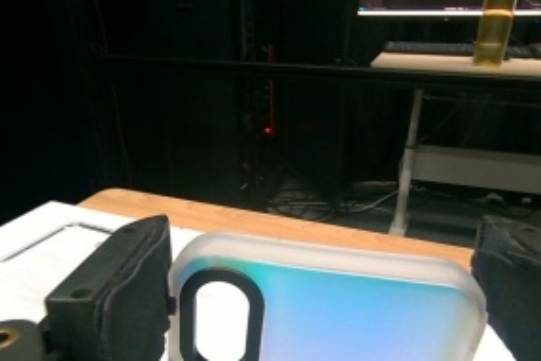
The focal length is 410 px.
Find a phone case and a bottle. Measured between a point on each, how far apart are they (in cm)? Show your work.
Phone case: at (364, 322), depth ~ 8.5 cm
Bottle: at (496, 21), depth ~ 103.9 cm
Difference across the image ~ 73.1 cm
Depth difference = 103.9 - 8.5 = 95.4 cm
Distance = sqrt(difference across the image**2 + depth difference**2) = sqrt(73.1**2 + 95.4**2) = 120.2 cm
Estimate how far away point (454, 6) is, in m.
1.369
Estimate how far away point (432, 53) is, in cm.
130.9
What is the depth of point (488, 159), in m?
1.582
